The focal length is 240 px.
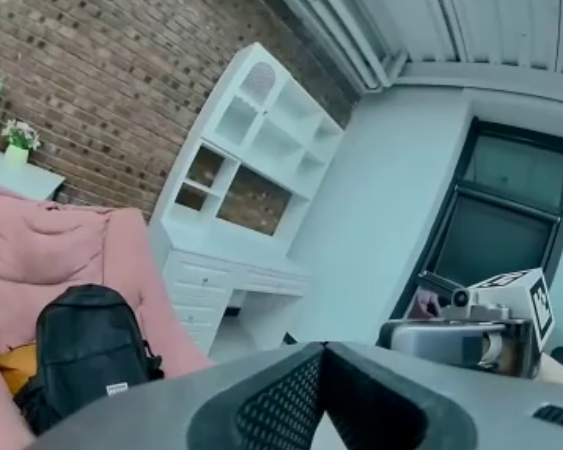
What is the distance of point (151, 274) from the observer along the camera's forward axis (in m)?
0.740

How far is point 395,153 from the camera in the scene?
167.2 centimetres

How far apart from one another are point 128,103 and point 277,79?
0.858 m

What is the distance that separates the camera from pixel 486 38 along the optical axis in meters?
1.036

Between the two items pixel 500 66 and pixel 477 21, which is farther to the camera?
pixel 500 66

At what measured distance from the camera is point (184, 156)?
1.272 metres

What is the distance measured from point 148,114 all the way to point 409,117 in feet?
6.180

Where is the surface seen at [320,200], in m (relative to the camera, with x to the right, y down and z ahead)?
(0.323, -0.209, 1.989)

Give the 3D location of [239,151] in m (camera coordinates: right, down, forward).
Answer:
(-0.246, -0.418, 1.347)

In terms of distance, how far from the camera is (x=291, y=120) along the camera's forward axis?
1.610 meters

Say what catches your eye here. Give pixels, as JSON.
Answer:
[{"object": "backpack", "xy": [85, 346]}]

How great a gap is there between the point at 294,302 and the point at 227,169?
1002 millimetres

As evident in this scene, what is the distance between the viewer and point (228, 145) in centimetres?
129.6

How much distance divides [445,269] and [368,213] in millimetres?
763

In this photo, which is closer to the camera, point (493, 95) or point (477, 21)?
point (477, 21)

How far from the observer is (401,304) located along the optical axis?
1646 millimetres

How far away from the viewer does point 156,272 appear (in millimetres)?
760
